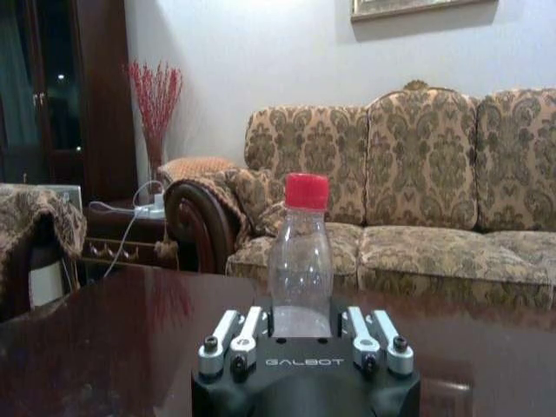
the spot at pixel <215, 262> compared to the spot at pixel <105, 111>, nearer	the spot at pixel <215, 262>
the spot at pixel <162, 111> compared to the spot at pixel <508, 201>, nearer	the spot at pixel <508, 201>
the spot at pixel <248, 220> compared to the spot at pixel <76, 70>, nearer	the spot at pixel <248, 220>
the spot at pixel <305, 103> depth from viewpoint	6.5 ft
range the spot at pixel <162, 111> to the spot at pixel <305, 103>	3.6 ft
